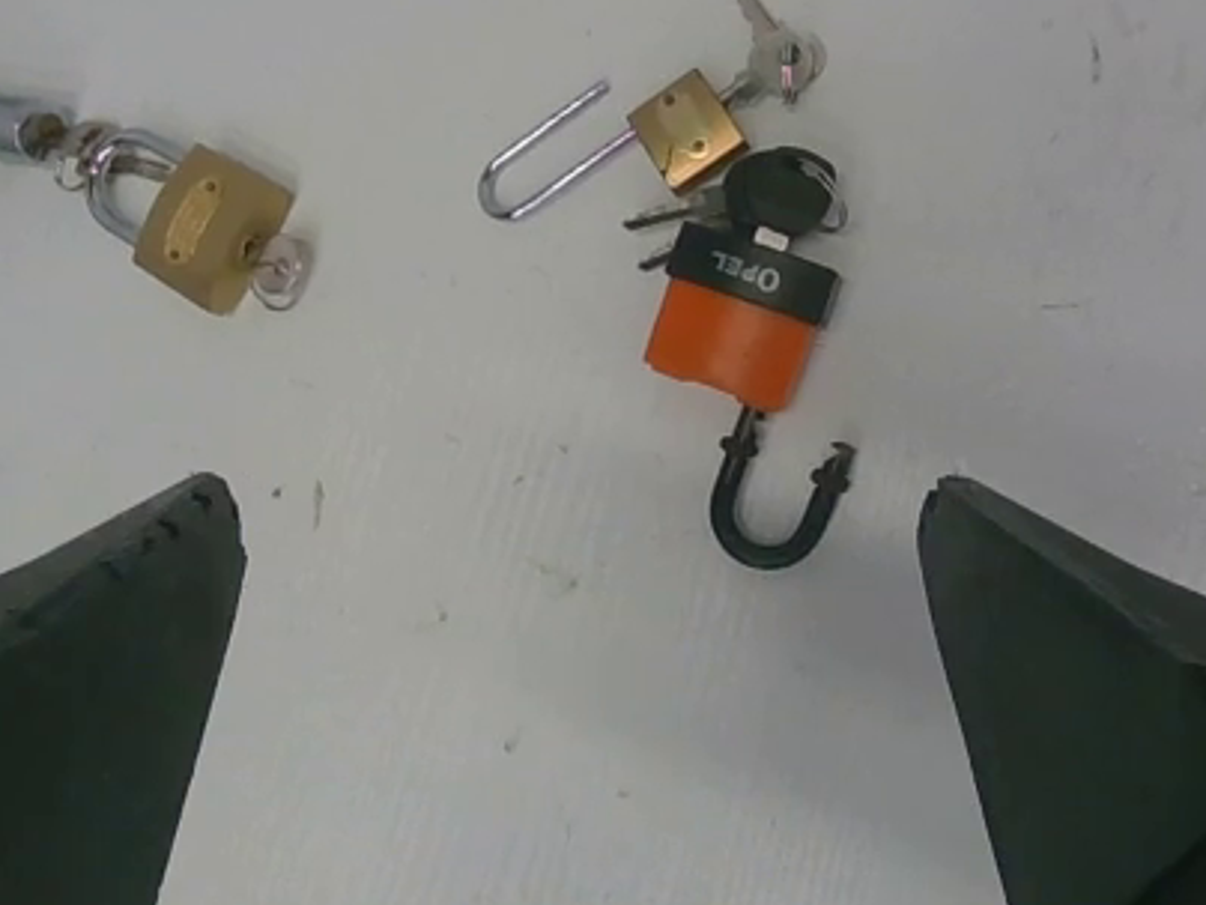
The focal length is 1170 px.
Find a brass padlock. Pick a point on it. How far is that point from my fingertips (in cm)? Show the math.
Where the fingertips would meet: at (581, 498), depth ≈ 14.9 cm
Brass padlock: at (207, 240), depth ≈ 38.3 cm
Forward = object depth − fingertip depth = 38.3 − 14.9 = 23.4 cm
Right of the fingertips ≈ -12.6 cm
Down from the fingertips ≈ -5.7 cm
Straight-line distance = √(forward² + right² + down²) = √(23.4² + (-12.6)² + (-5.7)²) = 27.2 cm
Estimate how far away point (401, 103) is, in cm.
38.7
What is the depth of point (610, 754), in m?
0.326
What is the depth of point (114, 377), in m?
0.410
